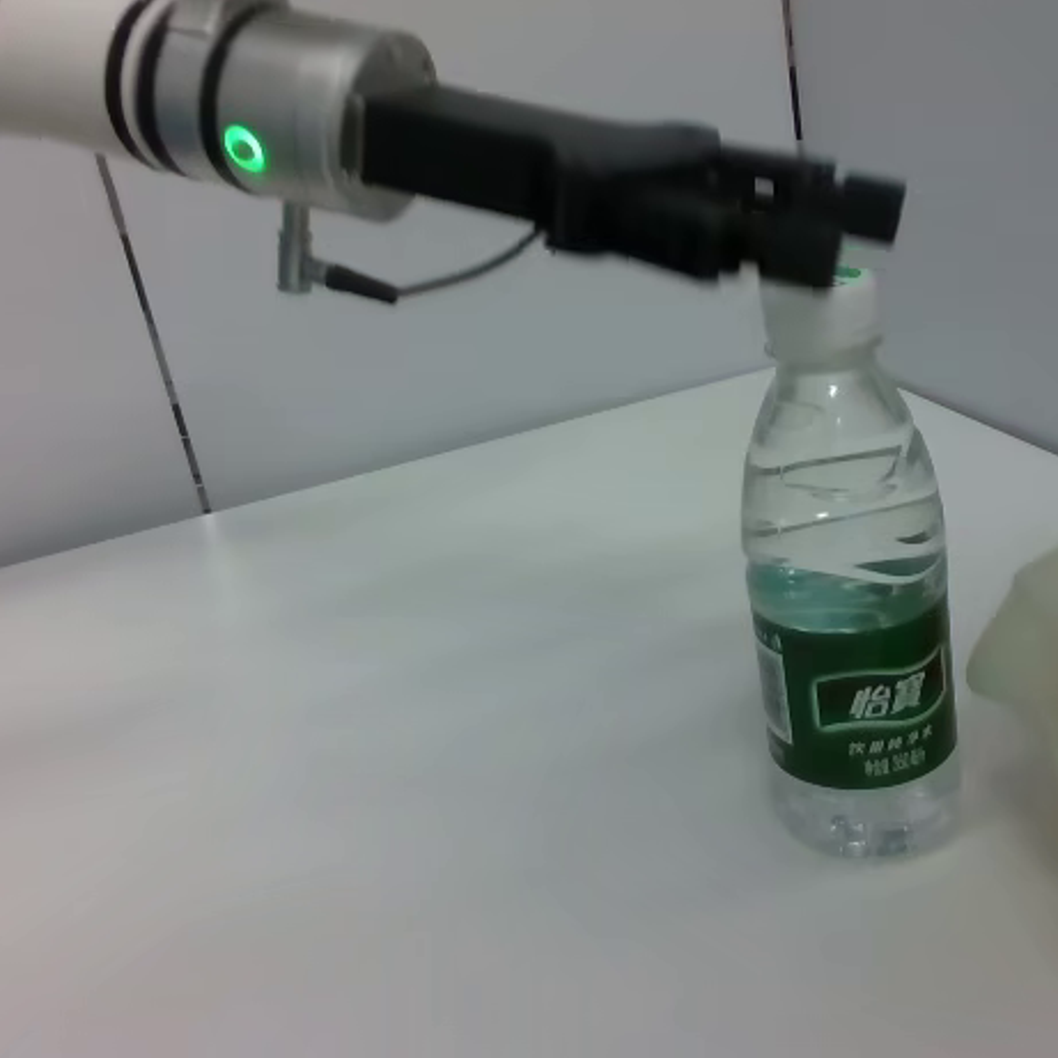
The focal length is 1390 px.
Q1. how big is the bottle lengthwise
Reply in plain English.
A1. 16.7 centimetres or so.

Q2. How far should the jaws open to grab the bottle? Reply in plain English.
A2. I'd say 5.5 centimetres.

Q3. Estimate the true distance between the white cap at (815, 324) and the bottle at (841, 496). Reply in plain English.
A3. Roughly 4.8 centimetres in a straight line.

